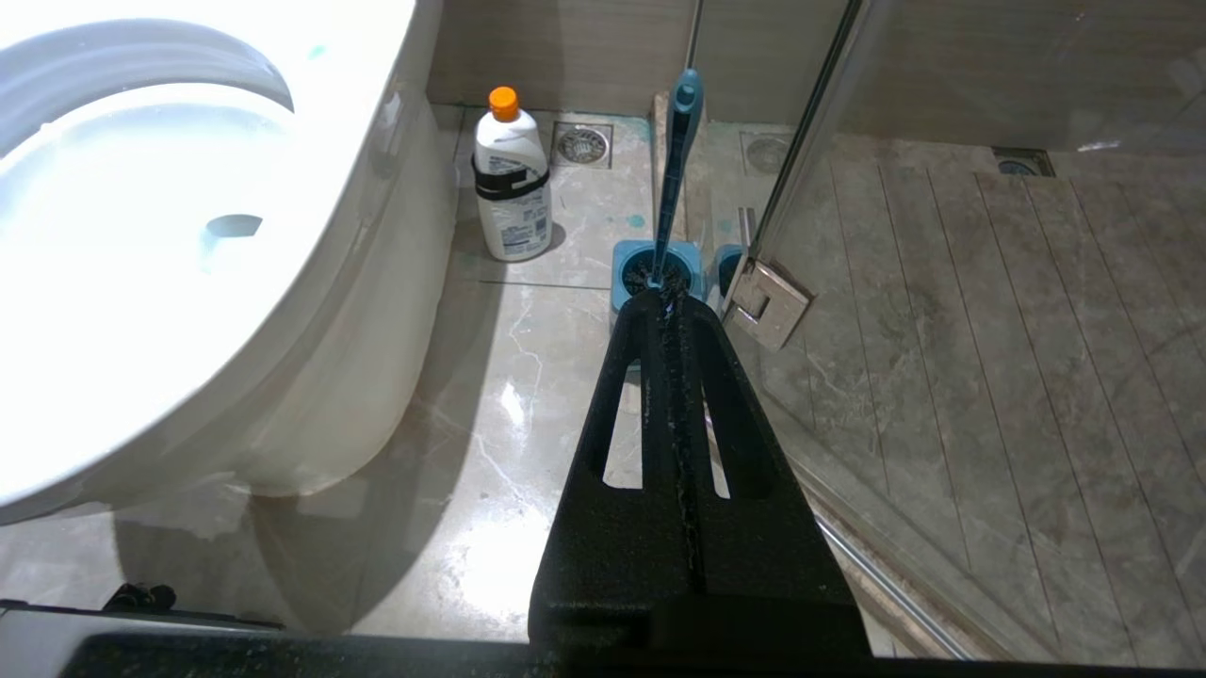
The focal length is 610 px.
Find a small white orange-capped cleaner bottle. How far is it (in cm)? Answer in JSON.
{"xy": [509, 184], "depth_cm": 71.6}
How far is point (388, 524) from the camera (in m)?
0.683
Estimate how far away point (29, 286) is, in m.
0.487
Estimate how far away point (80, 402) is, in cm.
33.7
